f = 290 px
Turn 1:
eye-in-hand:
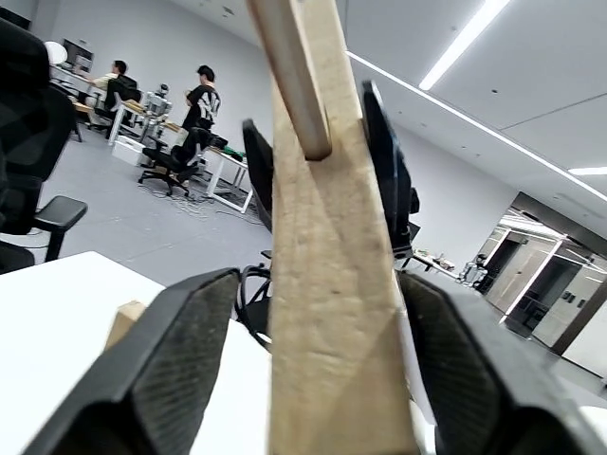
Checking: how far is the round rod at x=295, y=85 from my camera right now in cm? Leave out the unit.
7.7
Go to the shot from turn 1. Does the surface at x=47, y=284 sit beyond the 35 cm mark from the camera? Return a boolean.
true
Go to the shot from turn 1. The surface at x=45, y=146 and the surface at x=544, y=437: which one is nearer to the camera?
surface at x=544, y=437
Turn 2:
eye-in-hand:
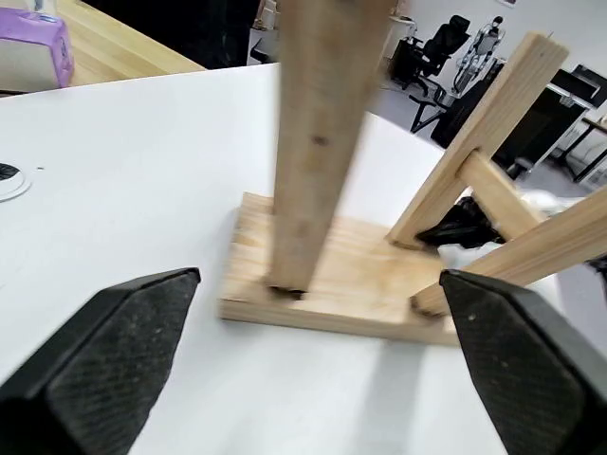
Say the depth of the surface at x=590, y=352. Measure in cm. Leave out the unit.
5.3
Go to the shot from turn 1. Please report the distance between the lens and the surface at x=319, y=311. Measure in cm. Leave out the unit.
8.3
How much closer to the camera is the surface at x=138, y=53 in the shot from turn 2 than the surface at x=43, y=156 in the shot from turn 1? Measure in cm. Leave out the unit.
42.8
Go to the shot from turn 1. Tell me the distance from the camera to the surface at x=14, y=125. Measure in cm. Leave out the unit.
90.7
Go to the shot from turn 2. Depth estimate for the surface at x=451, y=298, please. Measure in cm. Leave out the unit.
9.1
